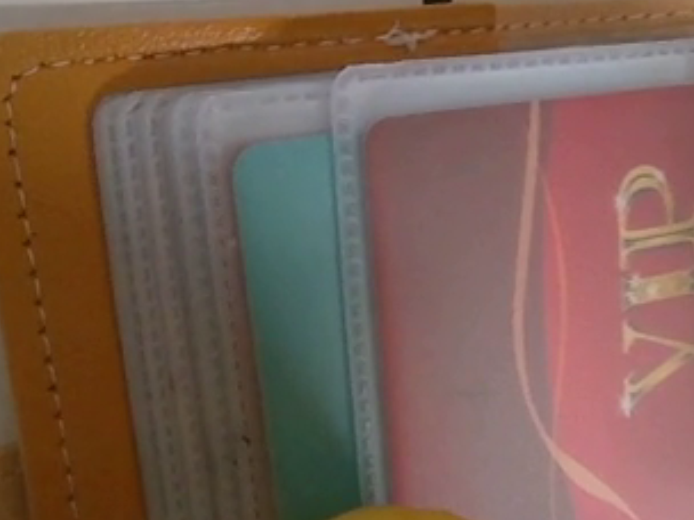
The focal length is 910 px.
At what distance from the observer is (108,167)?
0.287ft

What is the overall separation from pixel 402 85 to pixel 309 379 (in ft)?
0.104

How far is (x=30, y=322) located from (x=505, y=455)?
5.3 cm

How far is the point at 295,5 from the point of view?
0.323ft

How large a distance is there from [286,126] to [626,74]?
0.127 ft

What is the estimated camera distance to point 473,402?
100 mm

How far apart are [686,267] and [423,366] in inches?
1.36

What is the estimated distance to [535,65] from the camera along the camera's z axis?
95 millimetres

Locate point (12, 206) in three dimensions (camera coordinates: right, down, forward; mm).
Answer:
(-32, -5, 88)

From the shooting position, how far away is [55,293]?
0.090 metres

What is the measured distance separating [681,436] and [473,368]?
1.21 inches

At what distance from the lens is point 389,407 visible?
0.318 ft

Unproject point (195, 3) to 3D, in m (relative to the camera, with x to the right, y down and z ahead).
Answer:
(-0.016, -0.027, 0.094)

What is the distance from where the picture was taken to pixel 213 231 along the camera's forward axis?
3.50 inches

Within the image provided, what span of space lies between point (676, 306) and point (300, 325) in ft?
0.151

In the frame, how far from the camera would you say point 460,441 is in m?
0.100

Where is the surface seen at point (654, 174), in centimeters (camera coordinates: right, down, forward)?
(3.5, -1.0, 10.2)

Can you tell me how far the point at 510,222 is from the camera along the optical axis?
0.320 feet
